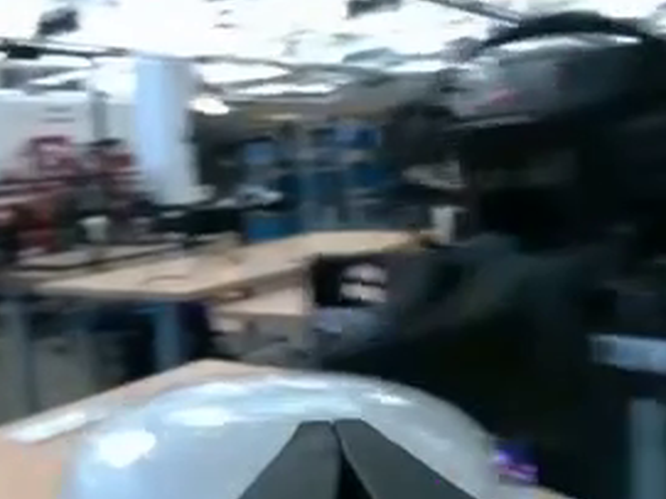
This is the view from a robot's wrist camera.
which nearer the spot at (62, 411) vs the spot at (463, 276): The spot at (463, 276)
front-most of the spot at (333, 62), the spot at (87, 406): The spot at (87, 406)
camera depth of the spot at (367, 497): 0.08 m
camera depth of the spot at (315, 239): 3.76 m
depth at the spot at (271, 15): 5.30 m
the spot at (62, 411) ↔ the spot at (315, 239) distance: 2.46 m
